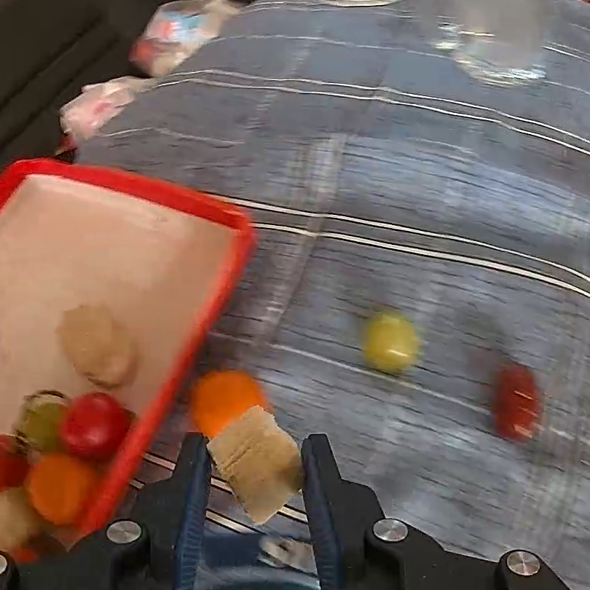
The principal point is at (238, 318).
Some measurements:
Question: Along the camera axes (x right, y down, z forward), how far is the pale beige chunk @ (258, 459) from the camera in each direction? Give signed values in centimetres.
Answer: [0.2, 3.3, 11.1]

